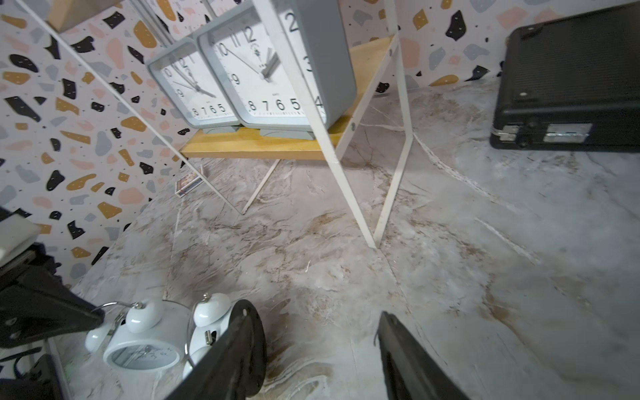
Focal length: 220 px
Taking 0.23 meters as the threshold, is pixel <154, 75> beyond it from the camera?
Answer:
yes
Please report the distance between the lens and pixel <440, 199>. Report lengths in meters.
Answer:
0.300 meters
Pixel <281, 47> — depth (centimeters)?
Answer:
13.4 centimeters
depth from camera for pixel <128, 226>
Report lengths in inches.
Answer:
27.7 inches
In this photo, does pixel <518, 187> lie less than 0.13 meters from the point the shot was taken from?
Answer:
no
